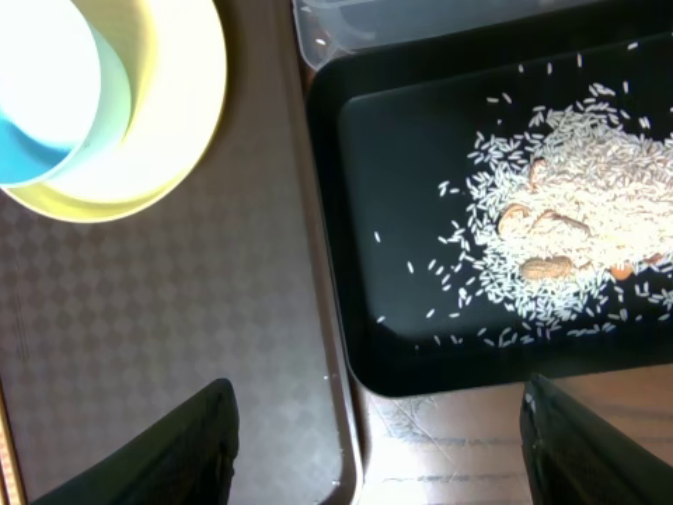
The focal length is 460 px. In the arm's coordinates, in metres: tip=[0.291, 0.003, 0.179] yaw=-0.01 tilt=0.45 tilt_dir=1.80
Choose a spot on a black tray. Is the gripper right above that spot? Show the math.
Black tray: at (397, 107)
Going straight down, the gripper lands at: (407, 307)
Gap right in the image ≈ -0.005 m
Gap up in the image ≈ 0.123 m
Image right, in the arm's axes = (cos(yaw), sin(yaw)) = (cos(-0.01), sin(-0.01)) = (1.000, -0.010)
Image up, in the arm's axes = (-sin(yaw), cos(yaw)) = (0.010, 1.000)
Move = gap right × image right + gap up × image up = -0.005 × (1.000, -0.010) + 0.123 × (0.010, 1.000) = (-0.004, 0.123) m
Target = tip + move = (0.291, 0.003) + (-0.004, 0.123) = (0.287, 0.126) m
Distance to move = √((-0.004)² + 0.123²) = 0.123 m
Lined up (within 0.02 m)? 0.123 ≥ 0.02, so no
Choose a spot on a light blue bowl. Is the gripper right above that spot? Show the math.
Light blue bowl: at (27, 82)
Going straight down, the gripper lands at: (407, 307)
Gap right in the image ≈ -0.249 m
Gap up in the image ≈ 0.147 m
Image right, in the arm's axes = (cos(yaw), sin(yaw)) = (cos(-0.01), sin(-0.01)) = (1.000, -0.010)
Image up, in the arm's axes = (-sin(yaw), cos(yaw)) = (0.010, 1.000)
Move = gap right × image right + gap up × image up = -0.249 × (1.000, -0.010) + 0.147 × (0.010, 1.000) = (-0.248, 0.149) m
Target = tip + move = (0.291, 0.003) + (-0.248, 0.149) = (0.043, 0.152) m
Distance to move = √((-0.248)² + 0.149²) = 0.289 m
Lined up (within 0.02 m)? 0.289 ≥ 0.02, so no
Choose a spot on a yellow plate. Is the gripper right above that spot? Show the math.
Yellow plate: at (164, 34)
Going straight down, the gripper lands at: (407, 307)
Gap right in the image ≈ -0.155 m
Gap up in the image ≈ 0.174 m
Image right, in the arm's axes = (cos(yaw), sin(yaw)) = (cos(-0.01), sin(-0.01)) = (1.000, -0.010)
Image up, in the arm's axes = (-sin(yaw), cos(yaw)) = (0.010, 1.000)
Move = gap right × image right + gap up × image up = -0.155 × (1.000, -0.010) + 0.174 × (0.010, 1.000) = (-0.153, 0.176) m
Target = tip + move = (0.291, 0.003) + (-0.153, 0.176) = (0.138, 0.179) m
Distance to move = √((-0.153)² + 0.176²) = 0.233 m
Lined up (within 0.02 m)? 0.233 ≥ 0.02, so no
